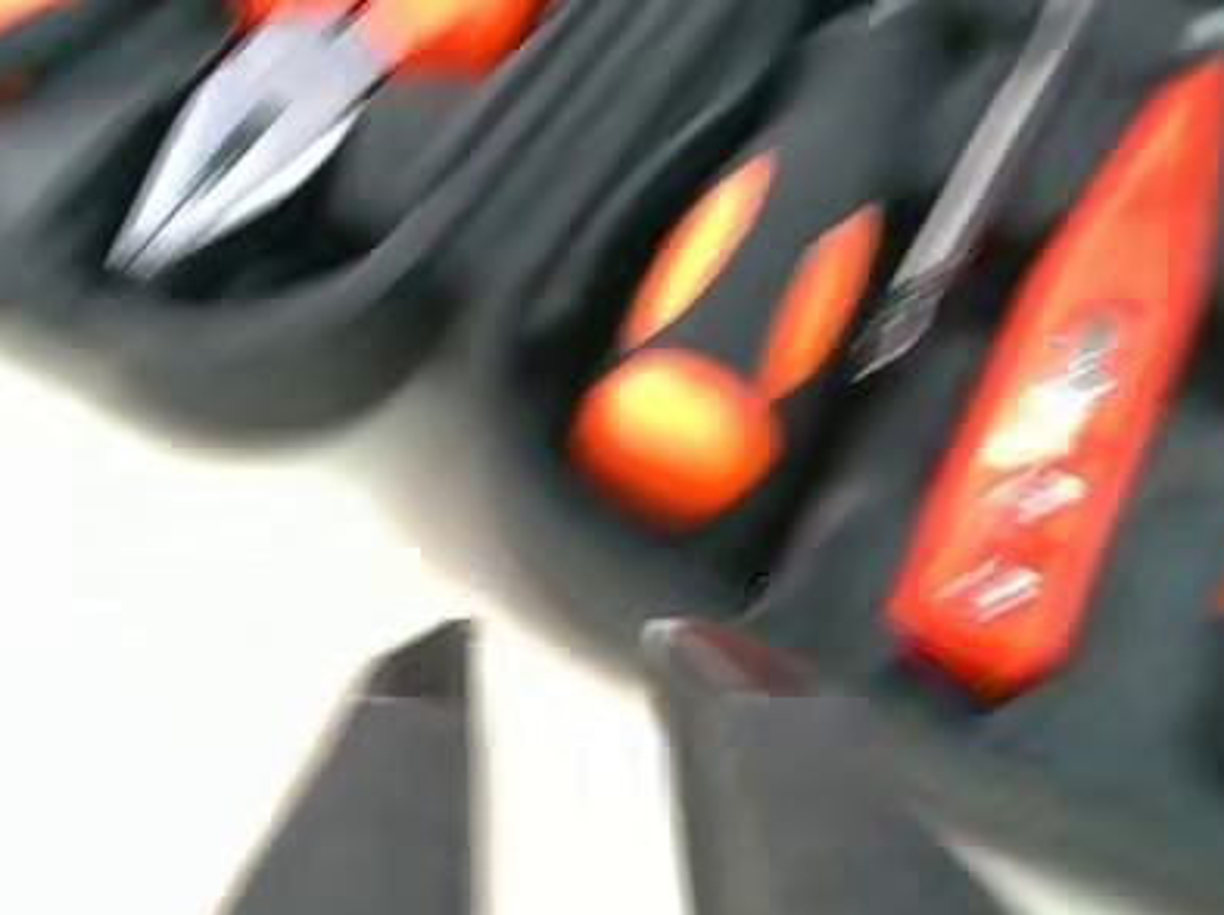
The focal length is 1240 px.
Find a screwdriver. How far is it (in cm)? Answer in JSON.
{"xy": [1020, 518], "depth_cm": 13.1}
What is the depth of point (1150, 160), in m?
0.159
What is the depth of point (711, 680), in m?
0.085
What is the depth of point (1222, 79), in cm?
16.7
